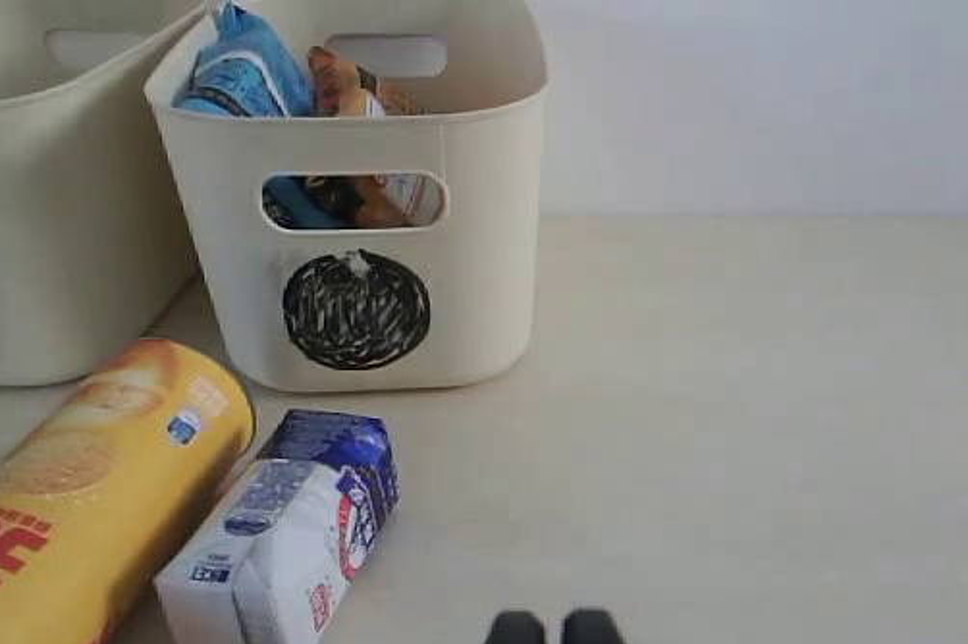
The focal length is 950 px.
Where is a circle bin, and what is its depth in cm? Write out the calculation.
Position in the image: (452, 322)
Endpoints: (182, 195), (537, 195)
Apparent size = 537 - 182 = 355 px
Actual size: about 15.6 cm
Depth = focal length * actual size / apparent size = 950 * 15.6 / 355 = 41.7 cm
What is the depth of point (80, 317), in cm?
46.6
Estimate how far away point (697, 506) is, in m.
0.414
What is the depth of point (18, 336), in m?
0.457
